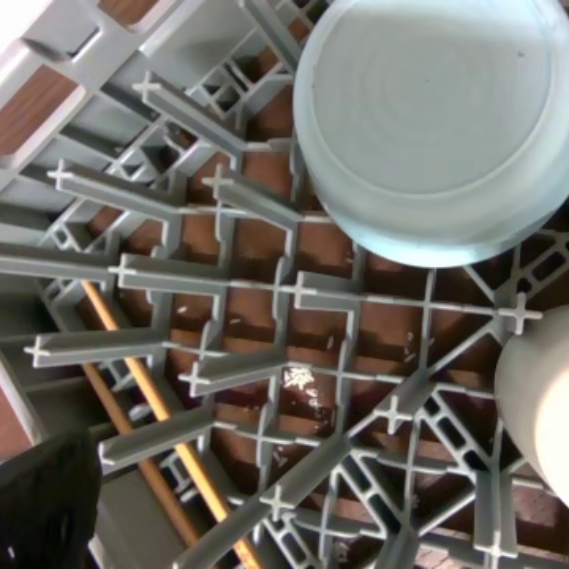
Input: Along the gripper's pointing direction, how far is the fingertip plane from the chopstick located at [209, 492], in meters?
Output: Around 0.120 m to go.
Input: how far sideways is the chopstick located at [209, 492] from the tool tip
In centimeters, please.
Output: Roughly 6.9 cm left for the chopstick located at [209, 492].
